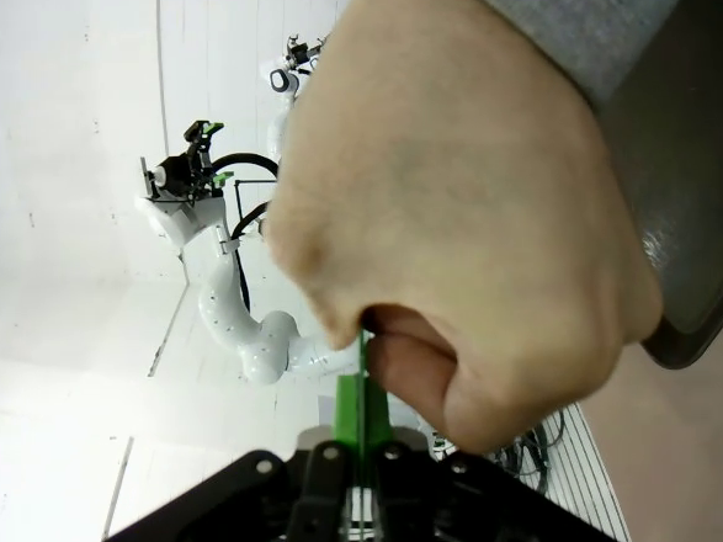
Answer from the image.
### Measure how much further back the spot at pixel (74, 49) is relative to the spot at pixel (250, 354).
Roughly 5.0 ft farther from the camera.

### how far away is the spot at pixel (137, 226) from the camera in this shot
About 11.5 ft from the camera.

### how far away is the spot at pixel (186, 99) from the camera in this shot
9.7 ft from the camera.

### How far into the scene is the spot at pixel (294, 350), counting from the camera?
Maybe 3.5 ft.

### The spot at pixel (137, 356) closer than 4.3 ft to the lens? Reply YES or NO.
NO.

